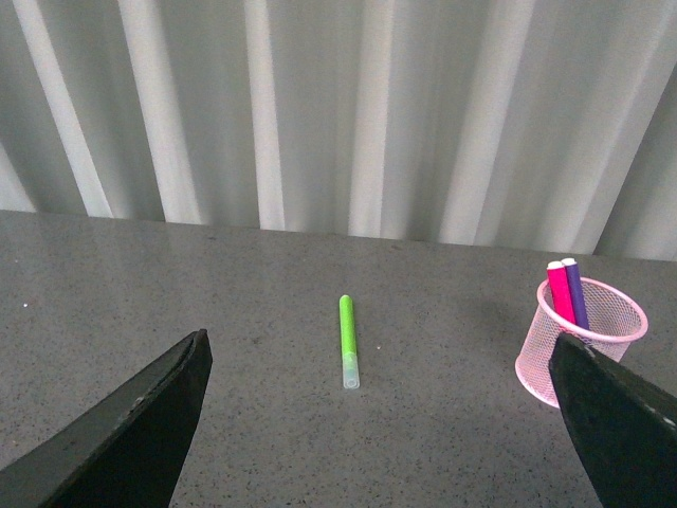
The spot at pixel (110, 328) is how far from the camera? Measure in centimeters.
The camera is 47.1 centimeters from the spot at pixel (110, 328).

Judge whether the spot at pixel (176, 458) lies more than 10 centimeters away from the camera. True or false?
false

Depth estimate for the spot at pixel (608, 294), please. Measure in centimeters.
I'd say 40.7 centimeters.

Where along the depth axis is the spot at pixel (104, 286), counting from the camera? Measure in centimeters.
The depth is 54.0 centimeters.

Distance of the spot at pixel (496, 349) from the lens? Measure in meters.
0.465 meters, roughly.

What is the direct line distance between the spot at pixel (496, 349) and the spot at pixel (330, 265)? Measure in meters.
My estimate is 0.250 meters.

